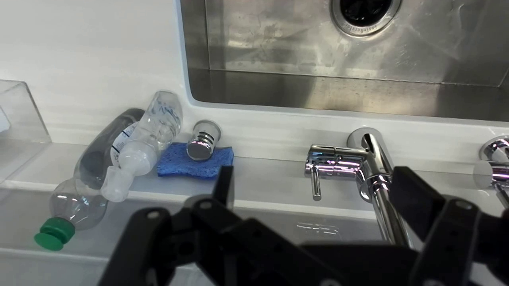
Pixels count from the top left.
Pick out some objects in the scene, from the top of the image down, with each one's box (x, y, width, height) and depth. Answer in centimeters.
1. stainless steel sink: [181, 0, 328, 121]; 54.9 cm
2. clear acrylic container: [0, 80, 51, 103]; 50.4 cm
3. clear pump bottle: [101, 91, 82, 111]; 41.6 cm
4. bottle with green cap: [34, 108, 110, 143]; 36.6 cm
5. chrome faucet: [305, 128, 106, 119]; 38.8 cm
6. blue sponge: [157, 143, 77, 36]; 45.0 cm

